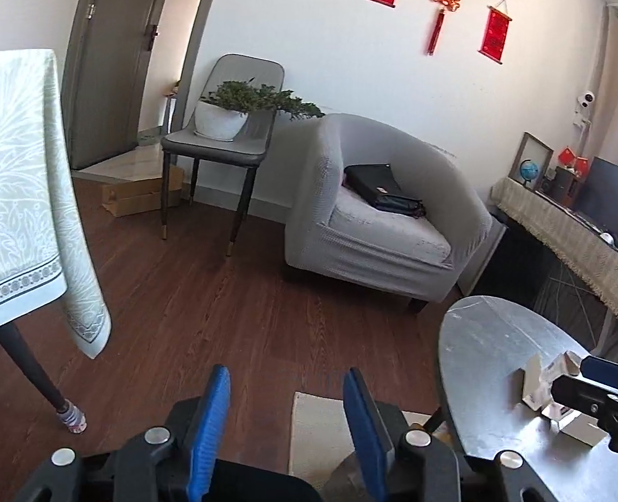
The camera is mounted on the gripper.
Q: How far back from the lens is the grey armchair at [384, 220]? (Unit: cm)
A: It's about 114.5 cm away.
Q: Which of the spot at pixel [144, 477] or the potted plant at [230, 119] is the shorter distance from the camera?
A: The nearer one is the spot at pixel [144, 477].
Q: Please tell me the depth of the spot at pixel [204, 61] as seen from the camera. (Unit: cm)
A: It's roughly 139.1 cm from the lens.
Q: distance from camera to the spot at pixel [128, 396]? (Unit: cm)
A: Roughly 64.4 cm from the viewpoint.
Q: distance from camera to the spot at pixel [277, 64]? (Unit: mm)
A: 1384 mm or so.
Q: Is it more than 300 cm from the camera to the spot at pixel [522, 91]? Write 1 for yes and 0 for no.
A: 0
